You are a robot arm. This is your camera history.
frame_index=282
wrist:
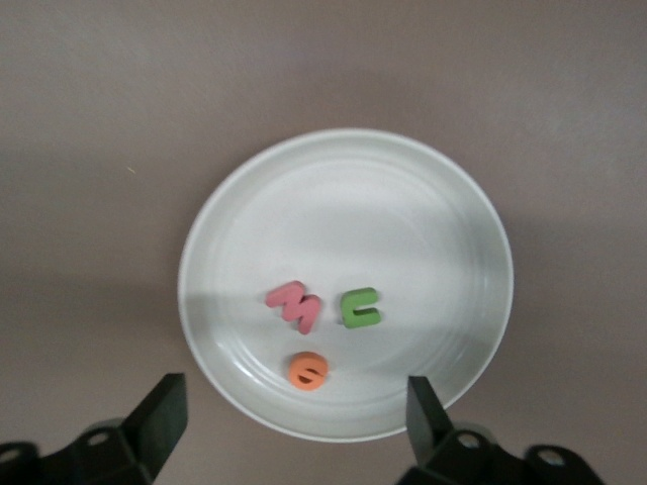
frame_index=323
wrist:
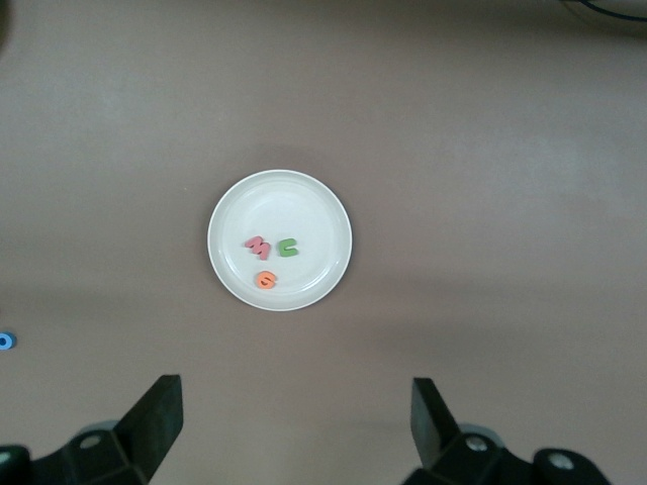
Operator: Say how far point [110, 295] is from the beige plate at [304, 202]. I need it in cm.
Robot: 31
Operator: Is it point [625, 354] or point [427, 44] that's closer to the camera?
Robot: point [427, 44]
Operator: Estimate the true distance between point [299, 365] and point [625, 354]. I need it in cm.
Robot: 53
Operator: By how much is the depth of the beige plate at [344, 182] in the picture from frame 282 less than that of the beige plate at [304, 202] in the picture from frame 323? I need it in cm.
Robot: 32
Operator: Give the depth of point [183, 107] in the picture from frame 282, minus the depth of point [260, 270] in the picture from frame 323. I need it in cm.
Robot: -34
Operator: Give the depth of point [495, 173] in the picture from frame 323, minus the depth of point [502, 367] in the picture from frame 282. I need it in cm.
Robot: 30
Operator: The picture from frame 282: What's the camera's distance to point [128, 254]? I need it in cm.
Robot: 25
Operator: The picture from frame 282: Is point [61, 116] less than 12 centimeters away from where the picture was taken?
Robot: no
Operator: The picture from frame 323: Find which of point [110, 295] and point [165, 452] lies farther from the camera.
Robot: point [110, 295]
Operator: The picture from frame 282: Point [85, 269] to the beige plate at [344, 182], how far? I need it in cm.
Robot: 17
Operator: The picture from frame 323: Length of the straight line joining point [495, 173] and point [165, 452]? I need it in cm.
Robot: 57
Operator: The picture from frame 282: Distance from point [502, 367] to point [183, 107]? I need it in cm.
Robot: 27
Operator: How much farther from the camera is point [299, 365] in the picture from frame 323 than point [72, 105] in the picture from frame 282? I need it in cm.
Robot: 38
